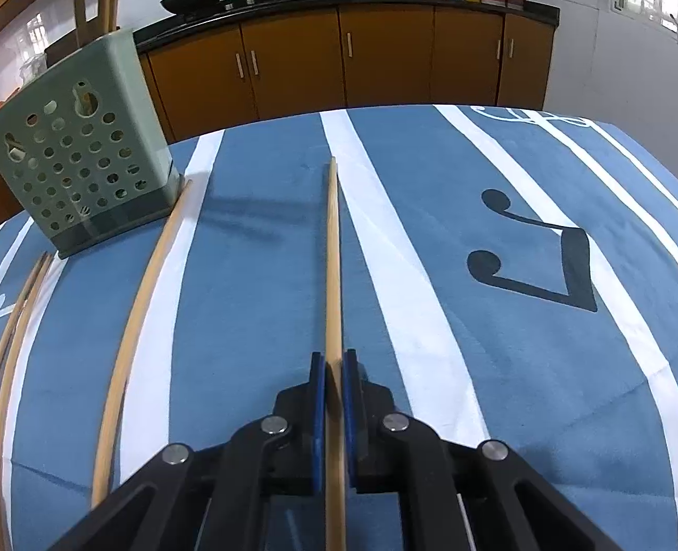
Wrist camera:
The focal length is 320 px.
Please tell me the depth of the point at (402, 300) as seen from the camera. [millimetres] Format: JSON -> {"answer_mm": 150}
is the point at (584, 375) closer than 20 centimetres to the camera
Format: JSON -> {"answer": true}
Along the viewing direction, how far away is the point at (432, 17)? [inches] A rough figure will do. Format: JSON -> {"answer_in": 38}
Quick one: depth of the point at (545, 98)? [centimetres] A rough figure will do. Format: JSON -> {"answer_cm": 132}
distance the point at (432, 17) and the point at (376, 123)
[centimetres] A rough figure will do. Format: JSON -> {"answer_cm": 122}
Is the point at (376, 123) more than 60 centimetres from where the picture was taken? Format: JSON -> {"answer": false}
